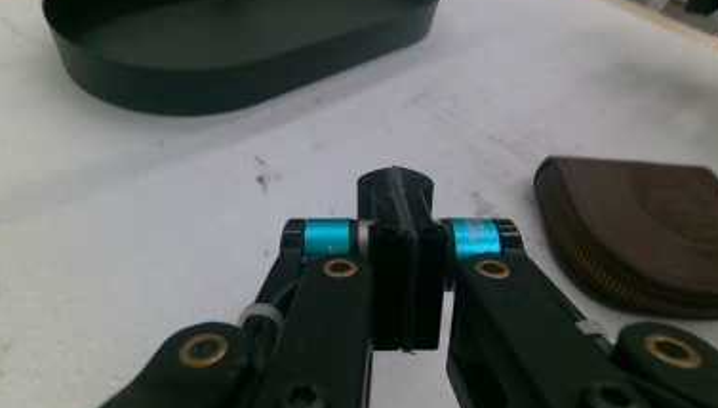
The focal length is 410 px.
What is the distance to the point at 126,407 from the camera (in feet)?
0.161

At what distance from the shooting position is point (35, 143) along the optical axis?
20.0 cm

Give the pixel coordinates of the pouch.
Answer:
[659, 229]

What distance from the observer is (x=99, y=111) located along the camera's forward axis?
0.729 feet

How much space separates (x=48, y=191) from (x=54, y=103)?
0.217ft

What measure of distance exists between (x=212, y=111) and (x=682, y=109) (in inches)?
14.25

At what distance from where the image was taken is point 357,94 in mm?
273

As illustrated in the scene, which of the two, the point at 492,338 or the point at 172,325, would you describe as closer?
the point at 492,338

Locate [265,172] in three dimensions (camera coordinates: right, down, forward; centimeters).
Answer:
(-4.8, -1.6, 21.3)

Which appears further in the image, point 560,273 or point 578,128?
point 578,128

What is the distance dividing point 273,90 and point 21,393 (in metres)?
0.184

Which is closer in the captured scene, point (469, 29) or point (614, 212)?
point (614, 212)

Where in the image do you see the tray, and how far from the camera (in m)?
(237, 77), 0.226 m

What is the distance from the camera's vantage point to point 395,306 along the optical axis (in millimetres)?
85

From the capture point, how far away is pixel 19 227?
0.556 ft

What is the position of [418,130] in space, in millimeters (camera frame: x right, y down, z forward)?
(37, -46, 258)

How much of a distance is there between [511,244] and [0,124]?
24.8 cm

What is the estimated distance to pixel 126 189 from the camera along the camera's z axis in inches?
7.53

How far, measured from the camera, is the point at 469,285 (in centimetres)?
7.1
